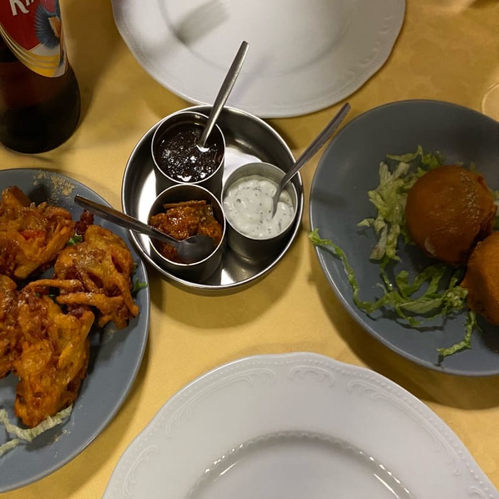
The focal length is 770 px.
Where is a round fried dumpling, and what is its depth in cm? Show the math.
Location: (449, 213)
Edges: (441, 259), (458, 166)
Size in pixels = √((458 - 441)² + (259 - 166)²) = 95 px
Physical size ≈ 6.3 cm
Distance = focal length × physical size / size in pixels = 770 × 6.3 / 95 = 51.1 cm
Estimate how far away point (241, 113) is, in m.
0.546
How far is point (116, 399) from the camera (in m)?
0.475
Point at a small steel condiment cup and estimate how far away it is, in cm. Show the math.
Location: (247, 241)
Edges: (257, 259), (261, 162)
Size in pixels = √((261 - 257)² + (259 - 162)²) = 97 px
Physical size ≈ 6.6 cm
Distance = focal length × physical size / size in pixels = 770 × 6.6 / 97 = 52.4 cm
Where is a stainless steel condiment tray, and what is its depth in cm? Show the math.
Location: (237, 154)
Edges: (166, 277), (254, 116)
Size in pixels = √((254 - 166)² + (277 - 116)²) = 183 px
Physical size ≈ 13.0 cm
Distance = focal length × physical size / size in pixels = 770 × 13.0 / 183 = 54.7 cm
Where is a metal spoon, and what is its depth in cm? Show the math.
Location: (128, 222)
Edges: (74, 199), (210, 253)
Size in pixels = √((210 - 74)² + (253 - 199)²) = 146 px
Physical size ≈ 9.4 cm
Distance = focal length × physical size / size in pixels = 770 × 9.4 / 146 = 49.6 cm
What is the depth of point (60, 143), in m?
0.550
